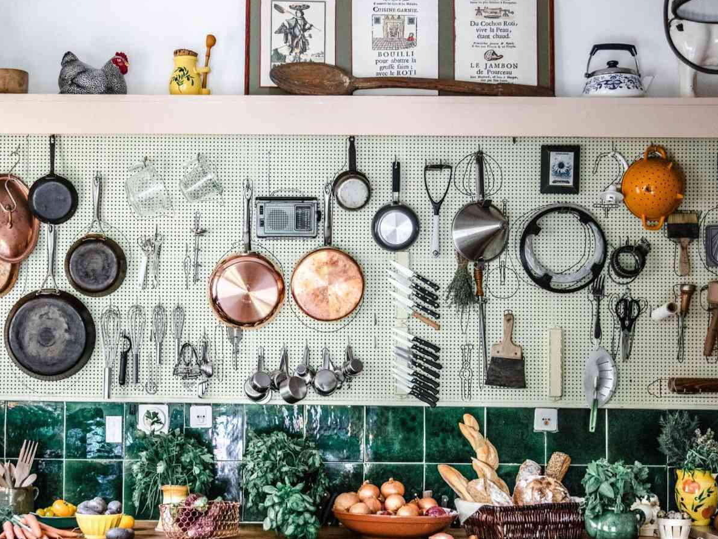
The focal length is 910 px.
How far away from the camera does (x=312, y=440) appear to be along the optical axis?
3.56 metres

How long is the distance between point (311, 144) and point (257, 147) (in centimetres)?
22

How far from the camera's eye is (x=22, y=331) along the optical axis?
11.7 ft

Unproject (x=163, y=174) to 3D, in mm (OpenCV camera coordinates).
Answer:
(-784, -380, 3620)

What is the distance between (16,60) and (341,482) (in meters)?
2.16

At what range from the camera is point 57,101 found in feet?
11.4

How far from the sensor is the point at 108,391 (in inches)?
140

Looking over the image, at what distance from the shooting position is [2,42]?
368 cm

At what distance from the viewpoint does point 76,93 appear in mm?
3492

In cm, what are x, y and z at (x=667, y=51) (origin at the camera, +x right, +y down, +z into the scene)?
(126, -89, 371)

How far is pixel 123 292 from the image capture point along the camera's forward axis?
3.60 meters

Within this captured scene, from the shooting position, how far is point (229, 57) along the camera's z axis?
368 cm

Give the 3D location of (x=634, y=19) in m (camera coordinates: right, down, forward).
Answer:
(1.12, -1.02, 3.70)

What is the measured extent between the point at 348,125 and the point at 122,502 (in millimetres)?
1710

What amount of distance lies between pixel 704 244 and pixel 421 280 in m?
1.13

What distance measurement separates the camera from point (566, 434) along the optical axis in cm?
358

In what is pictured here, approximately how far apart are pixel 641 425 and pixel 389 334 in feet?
3.46

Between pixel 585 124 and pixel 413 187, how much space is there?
70 cm
